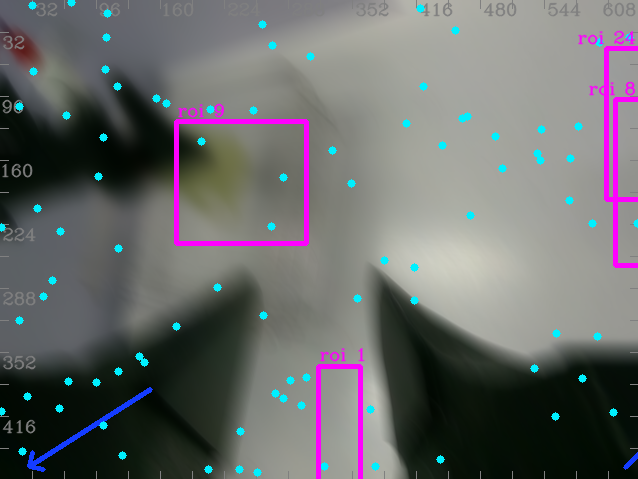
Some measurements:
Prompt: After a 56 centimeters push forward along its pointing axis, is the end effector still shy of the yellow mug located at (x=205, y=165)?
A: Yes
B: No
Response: B

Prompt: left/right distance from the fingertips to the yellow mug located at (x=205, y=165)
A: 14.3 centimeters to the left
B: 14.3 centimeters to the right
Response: A

